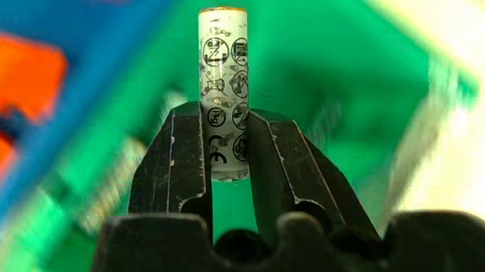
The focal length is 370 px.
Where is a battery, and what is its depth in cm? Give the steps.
Pixel: (224, 94)
Opposite edges: (222, 7), (224, 181)
Span in the image = √((224 - 222)² + (181 - 7)²) = 174 px
Physical span ≈ 4.7 cm
Distance = focal length · physical span / span in the image = 370 · 4.7 / 174 = 10.0 cm
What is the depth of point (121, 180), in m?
0.147
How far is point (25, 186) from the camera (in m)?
0.114
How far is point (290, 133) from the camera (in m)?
0.084
